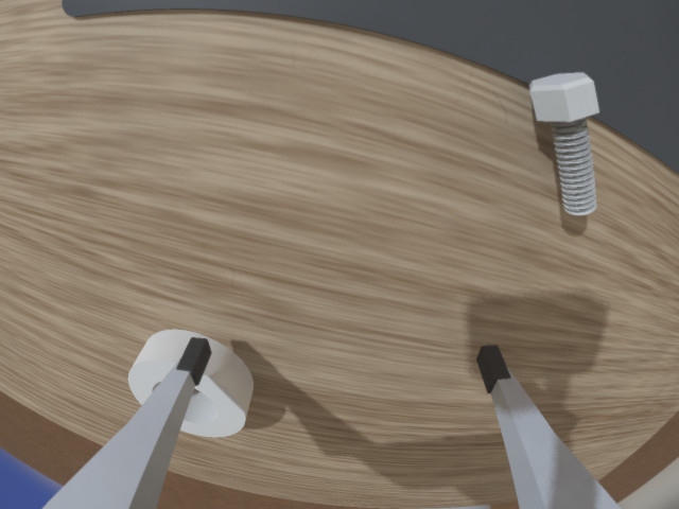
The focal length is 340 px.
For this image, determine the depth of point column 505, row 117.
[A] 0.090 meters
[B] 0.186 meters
[A] 0.090 meters
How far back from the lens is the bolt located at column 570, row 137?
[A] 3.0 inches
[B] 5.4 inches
[A] 3.0 inches
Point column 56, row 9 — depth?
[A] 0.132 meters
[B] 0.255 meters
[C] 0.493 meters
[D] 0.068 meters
[D] 0.068 meters
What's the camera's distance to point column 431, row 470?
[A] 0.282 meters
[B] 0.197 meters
[B] 0.197 meters
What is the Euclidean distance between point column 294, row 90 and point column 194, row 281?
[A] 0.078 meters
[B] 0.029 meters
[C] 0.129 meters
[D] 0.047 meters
[A] 0.078 meters
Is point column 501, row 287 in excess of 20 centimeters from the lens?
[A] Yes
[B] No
[B] No
